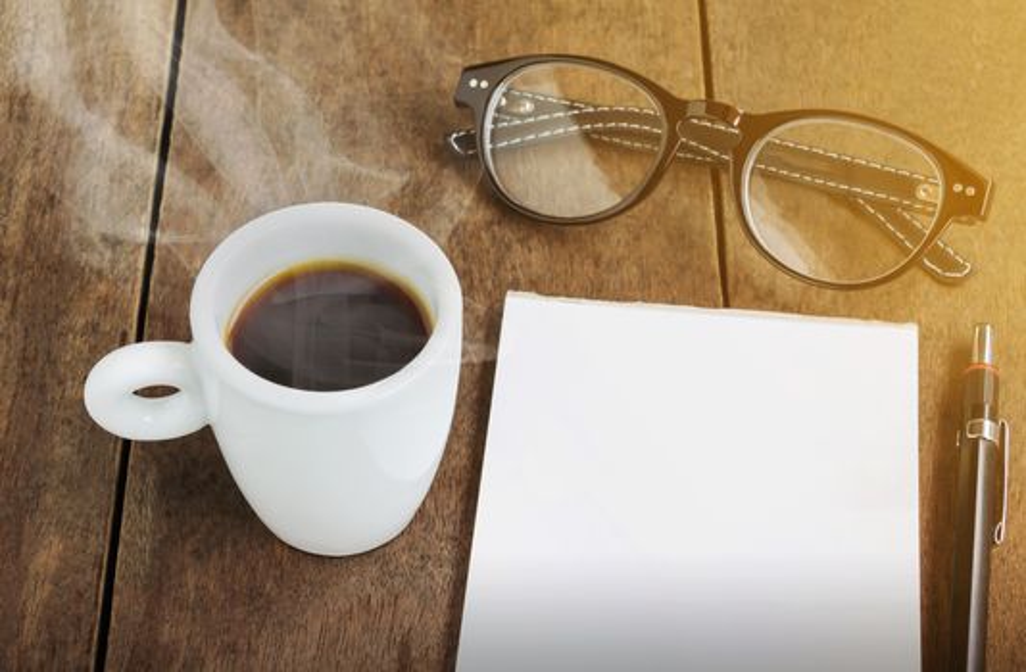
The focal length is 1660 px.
(1) I need the depth offset of the eyeglass nose bridge near (709, 112) relative to the white coffee mug near (300, 431), please. Use cm. No need to be exact. Answer in a sentence.
Solution: The depth of the eyeglass nose bridge near (709, 112) exceeds that of the white coffee mug near (300, 431) by 10 centimeters.
(2) Can you estimate how far the eyeglass nose bridge near (709, 112) is from the white coffee mug near (300, 431), in cm? No need to be exact. Answer in a sentence.
Solution: The eyeglass nose bridge near (709, 112) lies at a distance from the white coffee mug near (300, 431) of about 16 centimeters.
(3) How far off is the pen clip from whoever took this picture, in cm? No need to be exact. Answer in a sentence.
Solution: The camera sees the pen clip at a depth of 41 centimeters.
